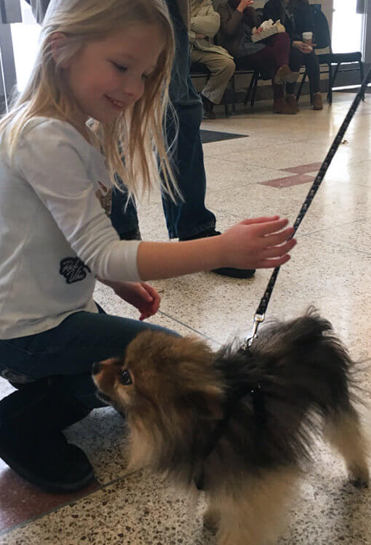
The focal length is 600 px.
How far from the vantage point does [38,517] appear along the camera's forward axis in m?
1.10

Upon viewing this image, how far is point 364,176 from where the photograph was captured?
3517mm

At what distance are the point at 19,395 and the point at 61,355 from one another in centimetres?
14

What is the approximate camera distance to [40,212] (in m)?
1.13

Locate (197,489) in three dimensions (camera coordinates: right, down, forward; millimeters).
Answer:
(19, 335, 940)

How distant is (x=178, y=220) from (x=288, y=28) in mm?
5180

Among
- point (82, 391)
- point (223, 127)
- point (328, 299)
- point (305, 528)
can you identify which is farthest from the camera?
point (223, 127)

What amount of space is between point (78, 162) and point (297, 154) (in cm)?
340

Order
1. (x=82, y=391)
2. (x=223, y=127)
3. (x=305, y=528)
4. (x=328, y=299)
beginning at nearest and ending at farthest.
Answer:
(x=305, y=528)
(x=82, y=391)
(x=328, y=299)
(x=223, y=127)

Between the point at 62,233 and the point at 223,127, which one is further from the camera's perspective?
the point at 223,127

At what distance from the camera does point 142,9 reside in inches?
44.0

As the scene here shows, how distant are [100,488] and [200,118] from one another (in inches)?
56.0

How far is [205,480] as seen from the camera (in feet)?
2.94

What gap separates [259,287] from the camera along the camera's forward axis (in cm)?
204

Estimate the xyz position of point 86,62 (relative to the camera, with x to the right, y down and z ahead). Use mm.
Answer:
(-184, -391, 1103)

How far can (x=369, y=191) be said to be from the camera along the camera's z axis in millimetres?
3180

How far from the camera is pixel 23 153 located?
3.49 feet

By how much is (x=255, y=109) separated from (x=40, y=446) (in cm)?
644

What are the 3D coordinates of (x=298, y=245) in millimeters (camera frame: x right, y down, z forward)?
(455, -109, 2414)

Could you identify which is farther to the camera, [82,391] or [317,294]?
[317,294]

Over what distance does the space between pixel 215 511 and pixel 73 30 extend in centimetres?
88

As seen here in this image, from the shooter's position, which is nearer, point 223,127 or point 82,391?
point 82,391

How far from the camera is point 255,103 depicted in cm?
750
